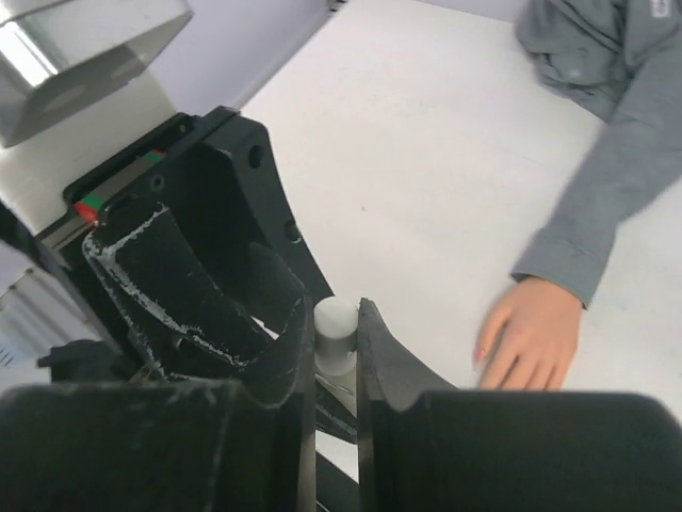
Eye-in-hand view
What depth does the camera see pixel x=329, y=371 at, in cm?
14.7 cm
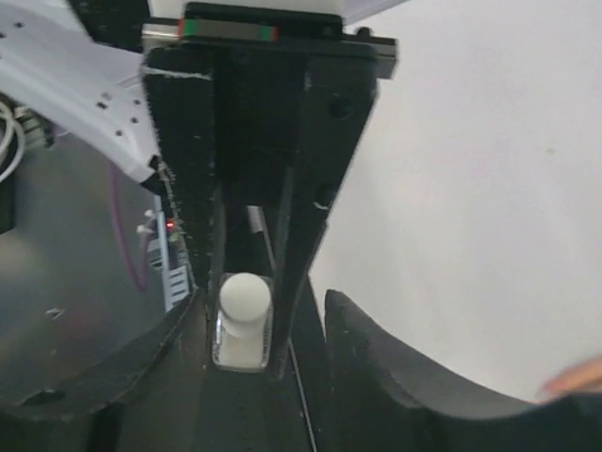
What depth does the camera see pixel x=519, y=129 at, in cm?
53.4 cm
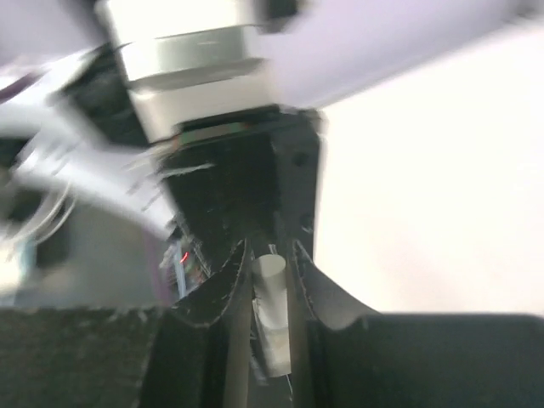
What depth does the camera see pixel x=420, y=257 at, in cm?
47.6 cm
